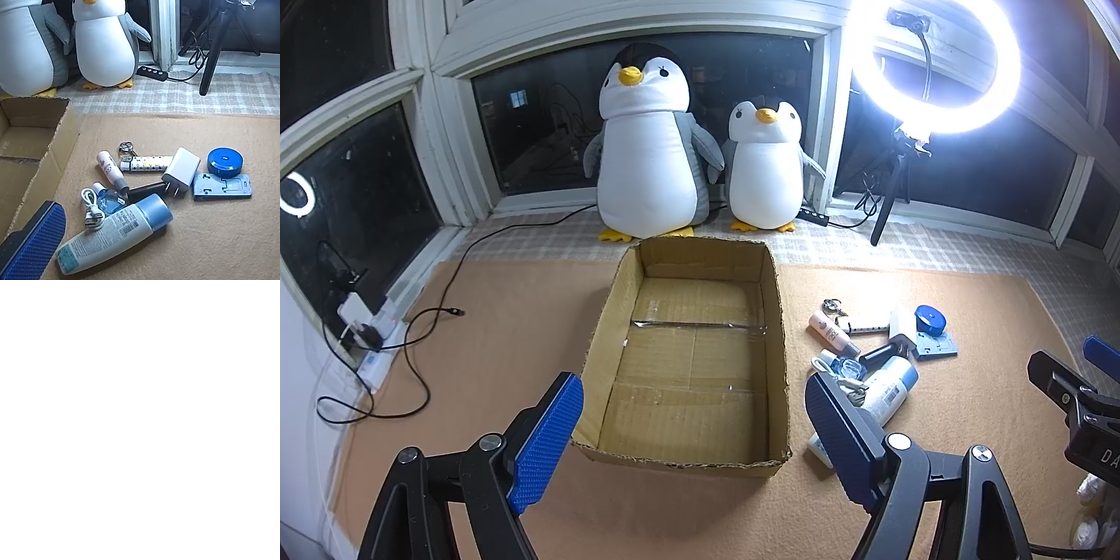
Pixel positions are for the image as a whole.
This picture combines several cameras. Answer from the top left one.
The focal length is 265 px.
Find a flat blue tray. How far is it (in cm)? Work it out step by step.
Location: (222, 186)
Opposite edges: (192, 187), (250, 187)
Size in pixels = 250 - 192 = 58 px
True size: about 7.8 cm
Distance from the camera = focal length * true size / size in pixels = 265 * 7.8 / 58 = 35.6 cm
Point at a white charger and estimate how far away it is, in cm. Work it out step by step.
Location: (182, 167)
Opposite edges: (168, 165), (193, 180)
Size in pixels = sqrt((193 - 168)^2 + (180 - 165)^2) = 29 px
True size: about 3.7 cm
Distance from the camera = focal length * true size / size in pixels = 265 * 3.7 / 29 = 33.8 cm
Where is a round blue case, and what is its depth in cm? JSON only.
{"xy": [224, 162], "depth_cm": 35.6}
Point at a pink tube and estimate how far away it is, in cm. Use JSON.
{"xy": [107, 167], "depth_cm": 34.9}
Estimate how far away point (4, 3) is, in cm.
38.9
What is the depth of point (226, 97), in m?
0.500
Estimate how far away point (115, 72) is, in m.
0.494
